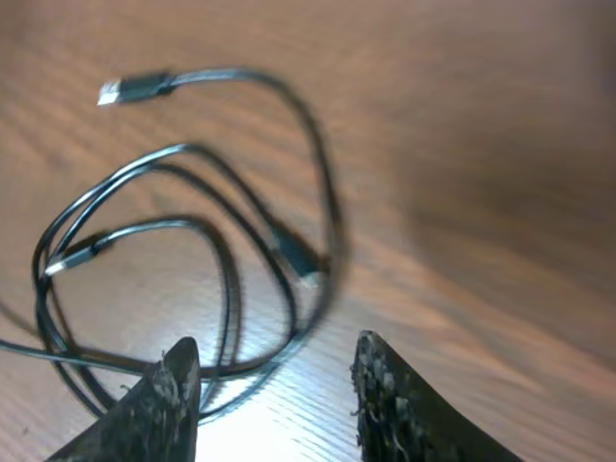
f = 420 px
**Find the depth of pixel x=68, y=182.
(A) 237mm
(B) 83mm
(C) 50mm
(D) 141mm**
A

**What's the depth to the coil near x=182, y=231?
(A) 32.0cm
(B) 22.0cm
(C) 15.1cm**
B

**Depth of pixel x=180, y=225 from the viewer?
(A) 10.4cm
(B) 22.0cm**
B

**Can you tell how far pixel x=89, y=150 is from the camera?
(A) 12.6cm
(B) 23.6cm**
B

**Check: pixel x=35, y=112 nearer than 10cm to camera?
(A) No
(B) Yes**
A

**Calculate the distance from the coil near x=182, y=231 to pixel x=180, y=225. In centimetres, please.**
0.4cm

